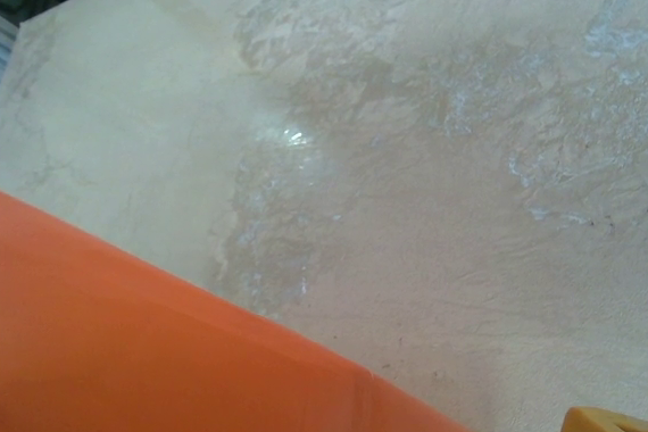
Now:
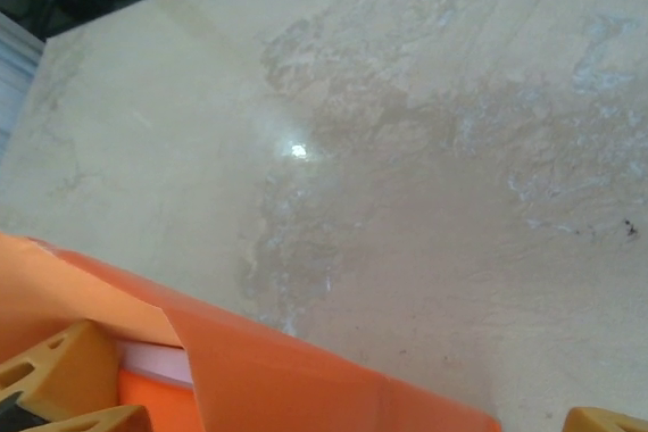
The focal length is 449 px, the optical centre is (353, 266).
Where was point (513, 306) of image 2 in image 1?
[514, 313]
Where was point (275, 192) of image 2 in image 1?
[248, 182]
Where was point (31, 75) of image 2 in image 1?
[4, 62]
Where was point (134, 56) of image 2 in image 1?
[106, 37]
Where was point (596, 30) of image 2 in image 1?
out of view
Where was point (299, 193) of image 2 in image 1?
[273, 183]
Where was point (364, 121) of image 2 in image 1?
[344, 98]
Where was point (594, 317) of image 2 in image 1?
[612, 327]
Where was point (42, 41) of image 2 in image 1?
[16, 26]
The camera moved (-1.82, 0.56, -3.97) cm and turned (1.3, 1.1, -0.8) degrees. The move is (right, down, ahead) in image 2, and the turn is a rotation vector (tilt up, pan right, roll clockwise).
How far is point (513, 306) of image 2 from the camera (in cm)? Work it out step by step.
In image 1: (514, 313)
Lens distortion: small
With the camera's turn undone = (514, 313) rotated by (-1.3, -1.1, 0.8) degrees = (504, 325)
Shift in y = 325 − 306 = 19 px
Pixels from centre = 325 − 266 = 59 px
Depth = (focal length × move down − pixels from centre × move ahead) ÷ shift = (449 × 0.56 − 59 × (-3.97)) ÷ 19 = (251.44 − (-234.23)) ÷ 19 = 485.67 ÷ 19 = 25.6 cm
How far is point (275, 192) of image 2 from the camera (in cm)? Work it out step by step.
In image 1: (248, 182)
Lens distortion: small
With the camera's turn undone = (248, 182) rotated by (-1.3, -1.1, 0.8) degrees = (240, 191)
Shift in x = 240 − 275 = -35 px
Pixels from centre = 240 − 353 = -113 px
Depth = (focal length × move right − pixels from centre × move ahead) ÷ shift = (449 × (-1.82) − (-113) × (-3.97)) ÷ (-35) = (-817.18 − 448.61) ÷ (-35) = -1265.79 ÷ (-35) = 36.2 cm
